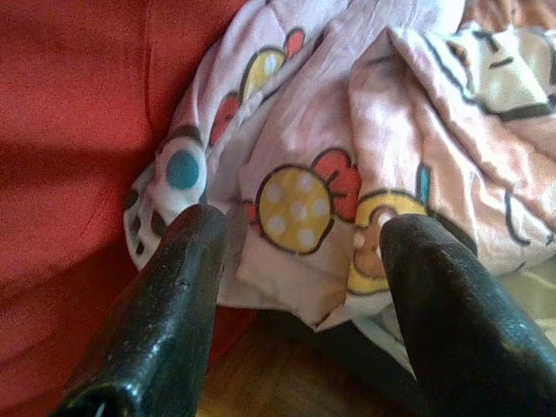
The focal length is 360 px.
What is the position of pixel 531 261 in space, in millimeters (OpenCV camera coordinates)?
(195, 40, 265)

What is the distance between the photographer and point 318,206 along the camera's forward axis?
0.258 m

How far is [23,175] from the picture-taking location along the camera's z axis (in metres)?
0.167

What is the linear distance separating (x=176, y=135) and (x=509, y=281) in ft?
0.927

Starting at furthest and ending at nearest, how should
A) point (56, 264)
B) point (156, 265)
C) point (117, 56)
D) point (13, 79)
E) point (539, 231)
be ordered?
1. point (539, 231)
2. point (56, 264)
3. point (117, 56)
4. point (13, 79)
5. point (156, 265)

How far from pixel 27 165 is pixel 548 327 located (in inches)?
14.52

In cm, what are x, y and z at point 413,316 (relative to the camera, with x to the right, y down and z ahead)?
(3.2, 2.6, 8.2)

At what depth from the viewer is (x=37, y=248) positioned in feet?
0.658

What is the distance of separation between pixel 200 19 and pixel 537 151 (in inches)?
10.88

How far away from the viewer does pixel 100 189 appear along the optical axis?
232 millimetres

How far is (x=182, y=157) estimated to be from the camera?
251mm

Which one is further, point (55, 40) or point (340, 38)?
point (340, 38)

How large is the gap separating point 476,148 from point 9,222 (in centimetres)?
30.6

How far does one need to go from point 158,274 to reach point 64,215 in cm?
17.9

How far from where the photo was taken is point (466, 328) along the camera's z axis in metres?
0.060

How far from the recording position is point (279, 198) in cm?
27.0

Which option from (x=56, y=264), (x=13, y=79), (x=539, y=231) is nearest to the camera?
(x=13, y=79)

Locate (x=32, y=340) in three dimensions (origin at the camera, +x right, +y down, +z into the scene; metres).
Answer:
(-0.178, 0.095, 0.253)

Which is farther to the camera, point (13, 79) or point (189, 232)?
point (13, 79)

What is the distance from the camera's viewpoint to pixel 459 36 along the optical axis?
30.9 cm

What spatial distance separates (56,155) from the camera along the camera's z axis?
0.581ft

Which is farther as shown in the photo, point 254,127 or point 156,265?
point 254,127

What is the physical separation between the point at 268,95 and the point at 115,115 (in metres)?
0.123
